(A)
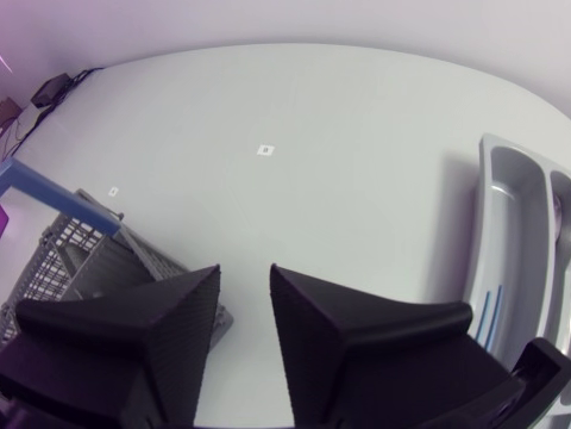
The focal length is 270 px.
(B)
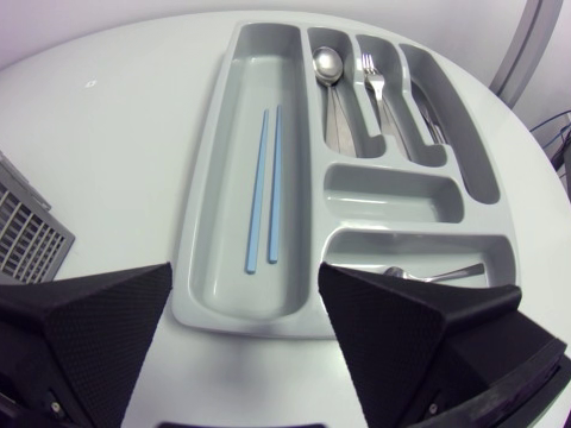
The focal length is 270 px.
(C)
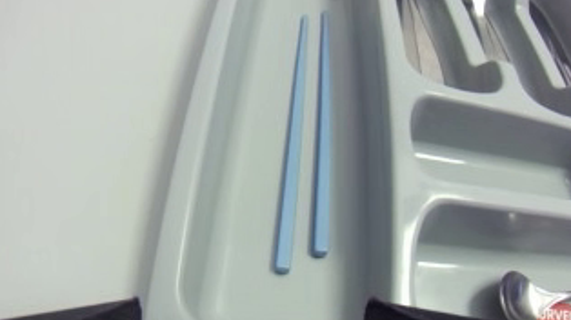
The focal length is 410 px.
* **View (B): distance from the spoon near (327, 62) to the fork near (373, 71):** 0.06 m.
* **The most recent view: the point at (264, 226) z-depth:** 0.18 m.
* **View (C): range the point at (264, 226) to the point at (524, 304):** 0.13 m.
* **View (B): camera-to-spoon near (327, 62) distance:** 0.31 m.
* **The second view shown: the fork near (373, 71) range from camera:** 0.31 m.
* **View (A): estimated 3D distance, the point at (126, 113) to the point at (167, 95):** 0.10 m.
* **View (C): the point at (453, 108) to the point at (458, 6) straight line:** 0.13 m.
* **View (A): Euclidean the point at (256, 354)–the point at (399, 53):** 0.47 m.
